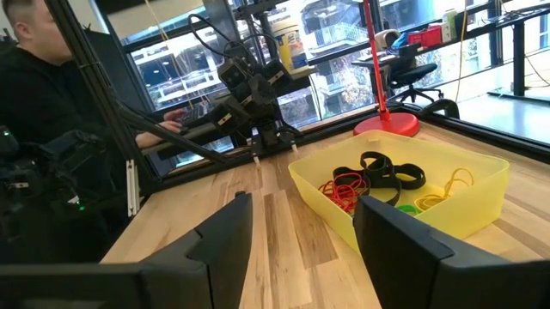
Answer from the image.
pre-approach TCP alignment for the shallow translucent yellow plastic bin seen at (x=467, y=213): right 18.4 cm, then down 10.3 cm
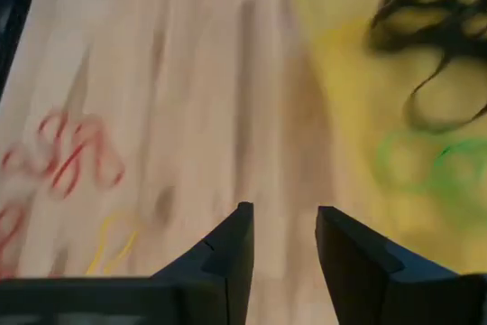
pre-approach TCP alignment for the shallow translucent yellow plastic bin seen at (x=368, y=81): right 8.2 cm, then up 3.3 cm
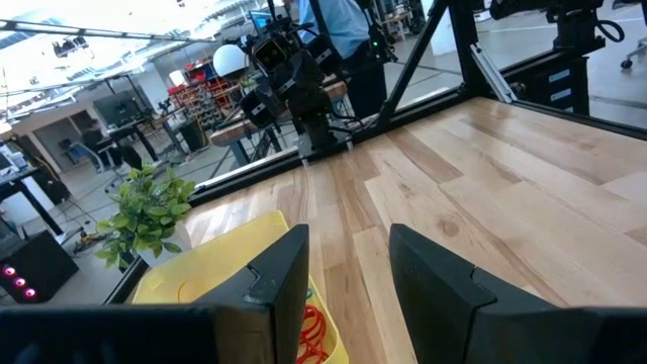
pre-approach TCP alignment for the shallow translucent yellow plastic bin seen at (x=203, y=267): left 16.9 cm, then down 18.8 cm
